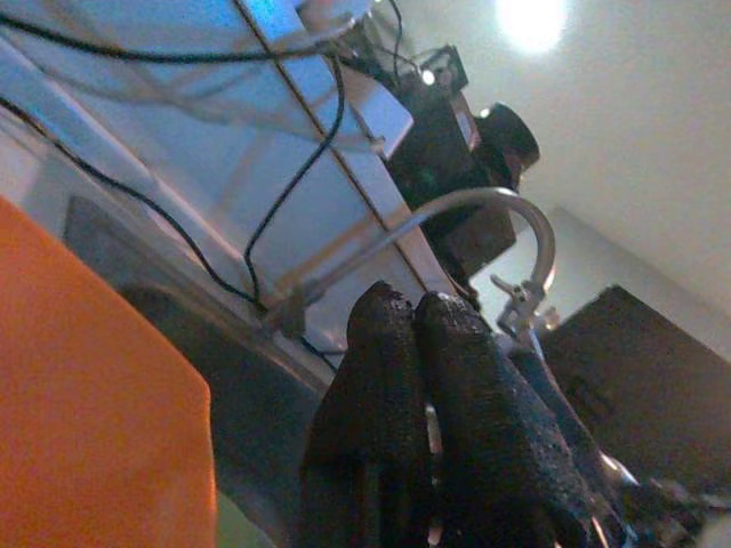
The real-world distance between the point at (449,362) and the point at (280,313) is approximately 485 millimetres.
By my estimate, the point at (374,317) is 83 millimetres from the camera.
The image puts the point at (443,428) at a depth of 63 millimetres.
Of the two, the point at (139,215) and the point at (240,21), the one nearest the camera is the point at (240,21).
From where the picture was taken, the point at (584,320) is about 717 millimetres away.
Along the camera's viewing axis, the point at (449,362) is 70 millimetres out.
